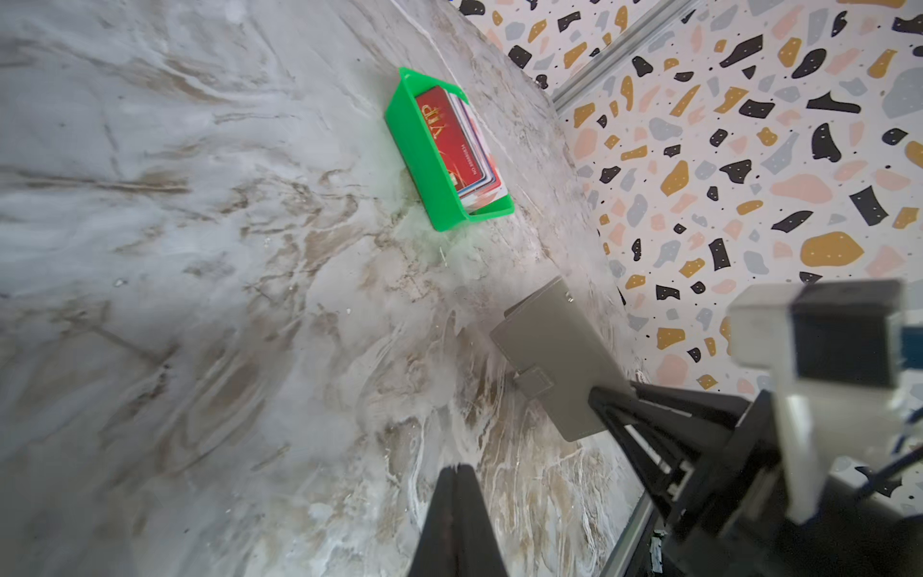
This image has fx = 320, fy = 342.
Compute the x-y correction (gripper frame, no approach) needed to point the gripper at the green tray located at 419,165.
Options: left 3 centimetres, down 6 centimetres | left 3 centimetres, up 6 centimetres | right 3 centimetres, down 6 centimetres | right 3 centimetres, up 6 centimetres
left 3 centimetres, up 6 centimetres

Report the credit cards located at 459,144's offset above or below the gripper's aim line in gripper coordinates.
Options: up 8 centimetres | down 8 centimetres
up 8 centimetres

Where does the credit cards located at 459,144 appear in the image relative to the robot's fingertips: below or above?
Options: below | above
above

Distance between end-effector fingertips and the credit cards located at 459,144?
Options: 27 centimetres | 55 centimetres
27 centimetres

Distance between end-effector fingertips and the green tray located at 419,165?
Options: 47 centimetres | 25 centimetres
25 centimetres

